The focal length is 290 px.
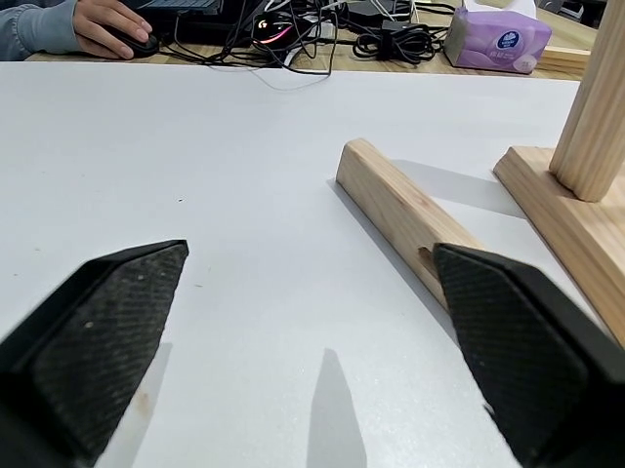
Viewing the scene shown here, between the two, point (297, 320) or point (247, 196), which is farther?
point (247, 196)

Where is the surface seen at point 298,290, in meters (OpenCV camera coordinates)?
(-0.008, 0.027, 0.170)

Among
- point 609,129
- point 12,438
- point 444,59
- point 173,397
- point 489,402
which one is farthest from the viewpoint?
point 444,59

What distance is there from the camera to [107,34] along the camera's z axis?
1.260 feet

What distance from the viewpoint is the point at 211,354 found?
0.143 meters

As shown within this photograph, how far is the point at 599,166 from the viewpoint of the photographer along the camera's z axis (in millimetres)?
187

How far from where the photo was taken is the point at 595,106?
0.582 feet

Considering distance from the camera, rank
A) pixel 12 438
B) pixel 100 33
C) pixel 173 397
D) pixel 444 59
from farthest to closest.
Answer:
pixel 444 59 → pixel 100 33 → pixel 173 397 → pixel 12 438

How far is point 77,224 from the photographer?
19.3cm

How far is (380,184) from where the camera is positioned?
0.622 feet

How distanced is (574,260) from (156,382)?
24.7cm

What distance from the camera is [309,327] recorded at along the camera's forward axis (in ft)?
0.510

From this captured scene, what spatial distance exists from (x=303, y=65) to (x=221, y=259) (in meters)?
0.347

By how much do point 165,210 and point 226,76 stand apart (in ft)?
0.797

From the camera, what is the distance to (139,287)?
72 mm

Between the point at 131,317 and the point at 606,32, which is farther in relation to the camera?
the point at 606,32

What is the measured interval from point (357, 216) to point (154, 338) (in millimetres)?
161

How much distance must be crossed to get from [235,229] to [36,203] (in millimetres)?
140

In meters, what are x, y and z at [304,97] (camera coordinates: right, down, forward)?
(-0.008, -0.167, 0.340)

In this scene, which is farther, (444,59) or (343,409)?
(444,59)

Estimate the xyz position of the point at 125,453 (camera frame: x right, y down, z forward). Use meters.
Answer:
(-0.073, 0.084, 0.116)

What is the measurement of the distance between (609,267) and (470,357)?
0.158m

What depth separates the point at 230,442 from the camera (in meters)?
0.121
